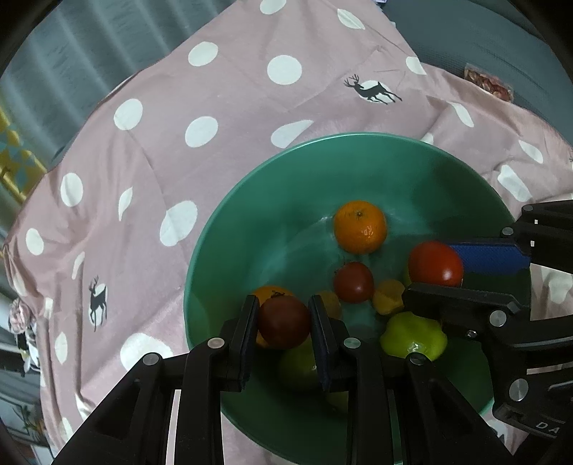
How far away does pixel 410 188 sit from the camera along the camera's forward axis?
15.5cm

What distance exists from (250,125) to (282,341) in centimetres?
34.2

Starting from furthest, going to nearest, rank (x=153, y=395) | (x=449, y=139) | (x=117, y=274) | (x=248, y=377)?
(x=117, y=274)
(x=449, y=139)
(x=248, y=377)
(x=153, y=395)

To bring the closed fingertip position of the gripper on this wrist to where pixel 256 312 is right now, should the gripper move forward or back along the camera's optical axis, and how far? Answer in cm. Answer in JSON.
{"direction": "back", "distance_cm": 2.5}

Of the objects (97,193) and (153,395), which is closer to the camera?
(153,395)

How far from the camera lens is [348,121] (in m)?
0.27

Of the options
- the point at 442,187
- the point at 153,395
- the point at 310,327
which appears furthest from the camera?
the point at 442,187

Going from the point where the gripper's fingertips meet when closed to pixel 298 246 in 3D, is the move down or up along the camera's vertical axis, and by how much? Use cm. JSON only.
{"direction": "up", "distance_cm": 3.2}

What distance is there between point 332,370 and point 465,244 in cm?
8.5

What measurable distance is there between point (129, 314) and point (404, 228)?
322 mm

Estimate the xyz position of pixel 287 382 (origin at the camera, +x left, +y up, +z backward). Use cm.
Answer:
(-0.2, -9.1, -12.4)

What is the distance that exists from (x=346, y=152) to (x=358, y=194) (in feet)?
0.14

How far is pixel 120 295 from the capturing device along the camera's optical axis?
0.782ft

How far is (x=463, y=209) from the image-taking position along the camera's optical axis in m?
0.12

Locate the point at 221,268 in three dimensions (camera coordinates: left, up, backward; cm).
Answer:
(4.4, -1.7, -14.8)

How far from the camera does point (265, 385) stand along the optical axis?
0.396 feet

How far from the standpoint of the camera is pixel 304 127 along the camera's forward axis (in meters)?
0.28

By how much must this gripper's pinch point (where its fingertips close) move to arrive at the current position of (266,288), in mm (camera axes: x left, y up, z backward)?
(12, 4, -22)

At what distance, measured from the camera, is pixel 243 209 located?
15.7cm

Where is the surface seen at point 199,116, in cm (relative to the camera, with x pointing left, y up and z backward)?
(16.2, 24.3, -34.7)

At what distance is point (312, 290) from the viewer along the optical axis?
17.4 centimetres

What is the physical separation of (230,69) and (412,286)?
18.42 inches

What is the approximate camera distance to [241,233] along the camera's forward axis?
0.16 metres

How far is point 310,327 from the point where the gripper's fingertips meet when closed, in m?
0.03

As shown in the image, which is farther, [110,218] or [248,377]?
[110,218]

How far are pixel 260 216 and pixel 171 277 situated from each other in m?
0.14

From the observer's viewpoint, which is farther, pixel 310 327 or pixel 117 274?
pixel 117 274
